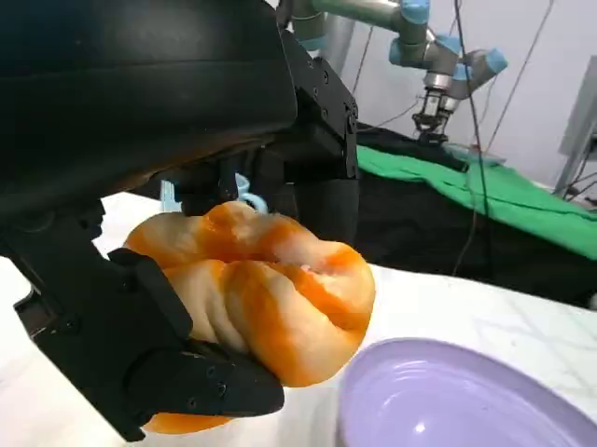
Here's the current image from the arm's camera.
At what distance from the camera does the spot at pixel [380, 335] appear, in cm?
35.2 centimeters

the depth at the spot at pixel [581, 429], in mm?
258 millimeters

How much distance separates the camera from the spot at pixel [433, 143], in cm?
122.6 centimeters

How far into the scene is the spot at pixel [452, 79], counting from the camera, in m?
1.109 meters

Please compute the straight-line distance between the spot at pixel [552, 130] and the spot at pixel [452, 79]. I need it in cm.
117.2 centimeters

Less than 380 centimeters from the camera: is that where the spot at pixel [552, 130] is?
Yes

